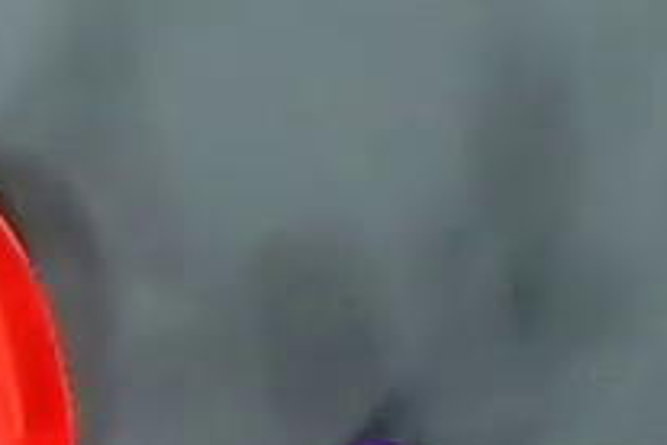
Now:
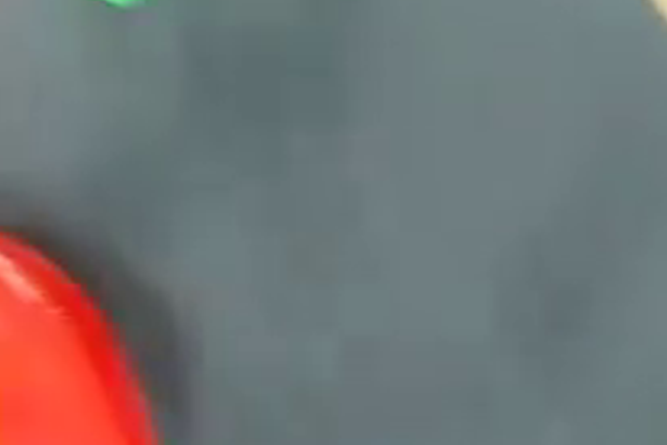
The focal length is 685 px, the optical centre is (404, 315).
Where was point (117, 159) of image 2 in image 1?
[39, 54]
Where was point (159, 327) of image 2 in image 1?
[79, 237]
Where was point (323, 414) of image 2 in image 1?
[274, 331]
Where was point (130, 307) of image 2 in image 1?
[48, 218]
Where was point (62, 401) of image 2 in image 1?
out of view
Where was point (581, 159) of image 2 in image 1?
out of view
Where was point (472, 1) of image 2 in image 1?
out of view
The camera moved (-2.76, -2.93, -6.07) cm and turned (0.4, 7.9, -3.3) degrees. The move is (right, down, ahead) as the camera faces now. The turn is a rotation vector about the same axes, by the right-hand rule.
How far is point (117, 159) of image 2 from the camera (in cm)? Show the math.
Match in image 1: (39, 54)
Lens distortion: too large to triangulate
Estimated depth ≈ 21.5 cm
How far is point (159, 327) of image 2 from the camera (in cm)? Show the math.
Match in image 1: (79, 237)
Lens distortion: too large to triangulate
Estimated depth ≈ 21.5 cm
